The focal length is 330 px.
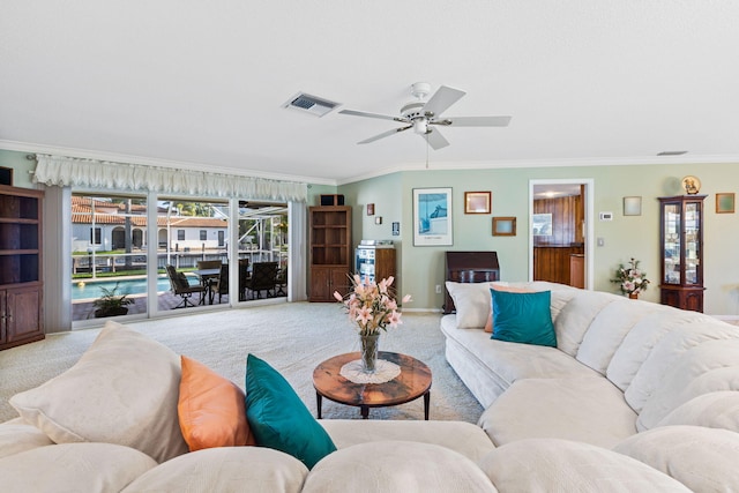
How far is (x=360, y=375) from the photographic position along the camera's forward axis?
2.06 m

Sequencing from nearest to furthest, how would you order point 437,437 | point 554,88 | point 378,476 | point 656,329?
1. point 378,476
2. point 437,437
3. point 656,329
4. point 554,88

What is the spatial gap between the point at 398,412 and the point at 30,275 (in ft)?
15.4

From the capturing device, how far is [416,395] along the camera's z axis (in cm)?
183

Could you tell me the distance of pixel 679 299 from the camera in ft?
15.3

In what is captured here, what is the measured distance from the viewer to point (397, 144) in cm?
423

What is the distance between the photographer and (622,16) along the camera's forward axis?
177 cm

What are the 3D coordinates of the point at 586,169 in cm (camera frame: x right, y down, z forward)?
(332, -119, 507)

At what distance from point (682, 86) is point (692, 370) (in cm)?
244

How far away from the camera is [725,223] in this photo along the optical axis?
4.81m

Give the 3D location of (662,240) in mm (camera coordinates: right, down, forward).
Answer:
(4363, -86, 4926)

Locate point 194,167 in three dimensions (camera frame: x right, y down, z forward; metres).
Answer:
(-2.74, -1.23, 5.18)

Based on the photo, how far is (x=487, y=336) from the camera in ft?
8.67

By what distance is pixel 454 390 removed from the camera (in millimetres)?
2623

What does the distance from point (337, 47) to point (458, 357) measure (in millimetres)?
2484

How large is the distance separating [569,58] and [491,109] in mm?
862

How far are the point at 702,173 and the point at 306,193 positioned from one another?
6283 mm

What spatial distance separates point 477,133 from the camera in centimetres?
379

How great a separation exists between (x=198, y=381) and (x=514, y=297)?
2.30m

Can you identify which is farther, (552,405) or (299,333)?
(299,333)

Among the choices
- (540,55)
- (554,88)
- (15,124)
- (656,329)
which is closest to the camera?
(656,329)

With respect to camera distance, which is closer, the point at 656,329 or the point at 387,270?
the point at 656,329

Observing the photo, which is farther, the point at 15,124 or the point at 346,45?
the point at 15,124
